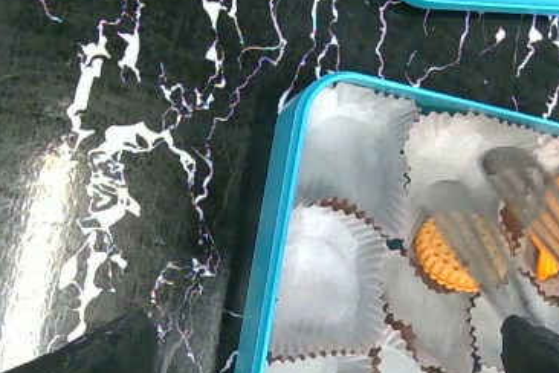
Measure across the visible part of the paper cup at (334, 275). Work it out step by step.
Actual size ≈ 6.6 cm
Opposite edges: (324, 352), (344, 213)
Size in the image = √((344 - 324)² + (352 - 213)²) = 140 px
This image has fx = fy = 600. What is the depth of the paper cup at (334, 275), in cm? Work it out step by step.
Depth = focal length × actual size / size in the image = 600 × 6.6 / 140 = 28.3 cm
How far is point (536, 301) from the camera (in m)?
0.310
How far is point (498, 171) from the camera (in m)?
0.296
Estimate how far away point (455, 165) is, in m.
0.304
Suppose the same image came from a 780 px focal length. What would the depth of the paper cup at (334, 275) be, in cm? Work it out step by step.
Depth = focal length × actual size / size in the image = 780 × 6.6 / 140 = 36.8 cm
